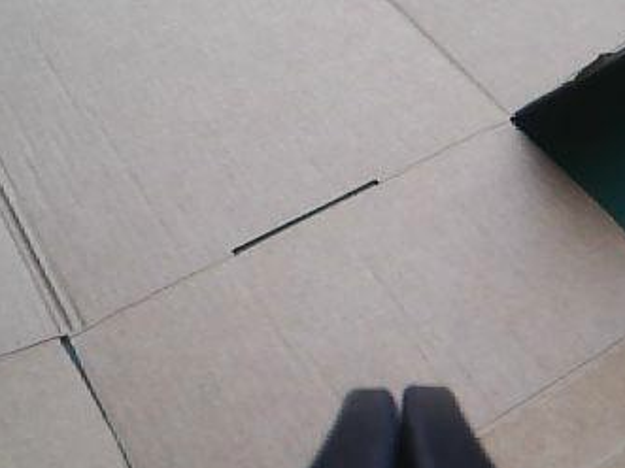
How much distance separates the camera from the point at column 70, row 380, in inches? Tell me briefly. The estimated depth of the point at column 70, row 380 from the camera is 11.5 in.
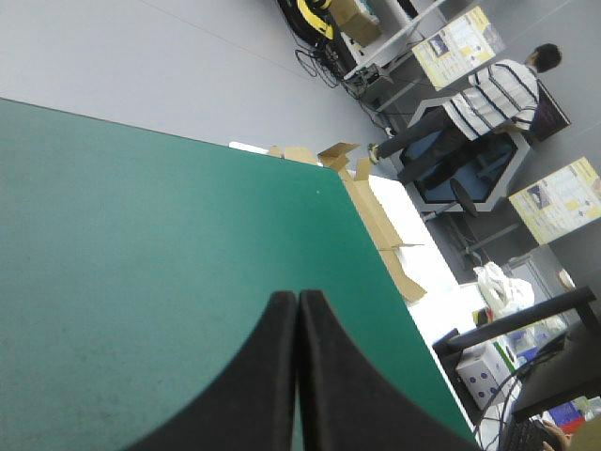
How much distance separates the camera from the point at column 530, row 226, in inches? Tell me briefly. The estimated depth of the point at column 530, row 226 from the camera is 151.6 in.
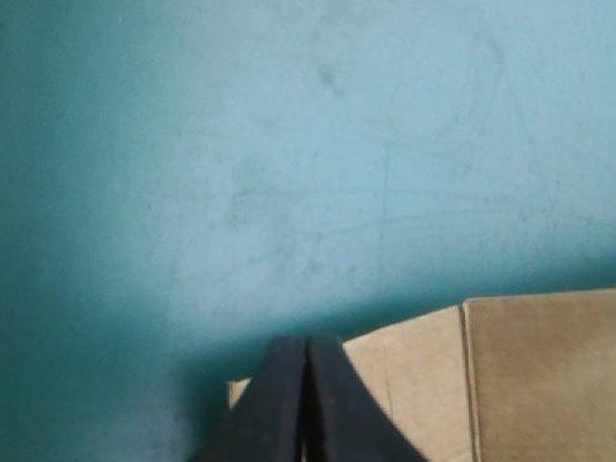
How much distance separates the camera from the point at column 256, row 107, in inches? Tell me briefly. The estimated depth of the point at column 256, row 107 from the camera is 10.1 in.
